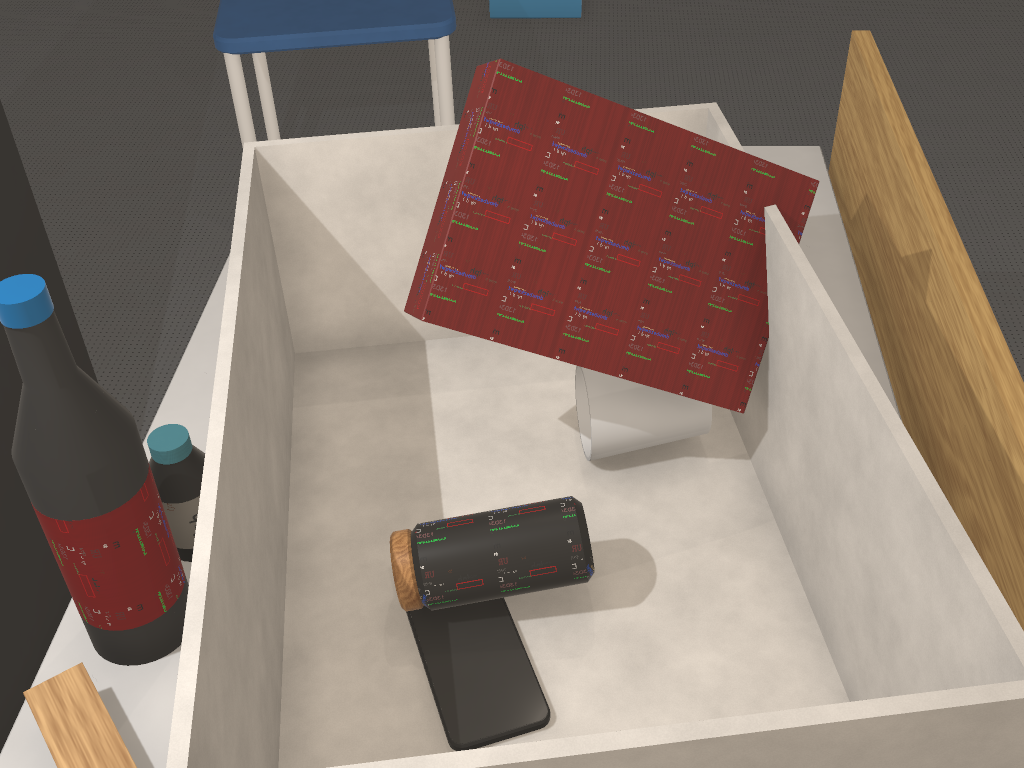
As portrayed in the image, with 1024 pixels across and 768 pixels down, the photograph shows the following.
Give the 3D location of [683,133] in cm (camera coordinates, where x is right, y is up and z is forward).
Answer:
(12.2, 17.8, 80.9)

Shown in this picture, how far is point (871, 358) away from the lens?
1.05 meters

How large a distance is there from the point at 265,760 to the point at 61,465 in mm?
218

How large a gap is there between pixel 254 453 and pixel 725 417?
1.377 ft

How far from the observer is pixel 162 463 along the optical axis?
2.720 ft

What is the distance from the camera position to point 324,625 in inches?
32.54

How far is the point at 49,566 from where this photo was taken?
155.3 centimetres

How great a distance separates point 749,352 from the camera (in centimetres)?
85.6

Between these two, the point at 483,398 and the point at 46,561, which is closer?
the point at 483,398

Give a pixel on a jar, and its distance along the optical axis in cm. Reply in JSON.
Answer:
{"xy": [492, 555], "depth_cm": 78.4}

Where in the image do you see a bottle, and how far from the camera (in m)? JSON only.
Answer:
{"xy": [92, 489], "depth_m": 0.702}

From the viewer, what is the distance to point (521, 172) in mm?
777

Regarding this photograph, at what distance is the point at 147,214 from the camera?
2.46 meters

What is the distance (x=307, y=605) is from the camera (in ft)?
2.76

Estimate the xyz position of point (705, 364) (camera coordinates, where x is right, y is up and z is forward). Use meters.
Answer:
(0.144, 0.015, 0.846)

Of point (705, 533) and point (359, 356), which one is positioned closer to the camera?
point (705, 533)

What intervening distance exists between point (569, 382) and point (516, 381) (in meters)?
0.05

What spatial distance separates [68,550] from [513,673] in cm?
30.5

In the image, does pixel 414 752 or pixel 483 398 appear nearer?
pixel 414 752
